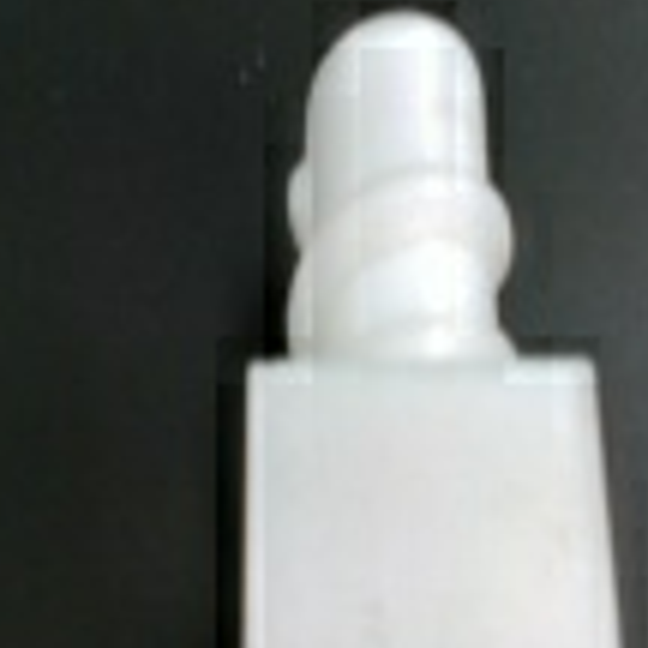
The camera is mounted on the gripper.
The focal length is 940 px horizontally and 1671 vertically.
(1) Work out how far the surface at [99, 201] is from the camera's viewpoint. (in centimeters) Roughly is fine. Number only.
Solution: 12
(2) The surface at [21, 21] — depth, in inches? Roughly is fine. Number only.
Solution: 5
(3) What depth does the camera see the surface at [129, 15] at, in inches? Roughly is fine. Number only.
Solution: 5
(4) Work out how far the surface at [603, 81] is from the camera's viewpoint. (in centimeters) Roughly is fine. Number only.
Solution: 13
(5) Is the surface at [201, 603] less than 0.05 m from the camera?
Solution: nope
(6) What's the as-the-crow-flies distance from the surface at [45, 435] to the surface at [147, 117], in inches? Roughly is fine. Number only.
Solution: 1
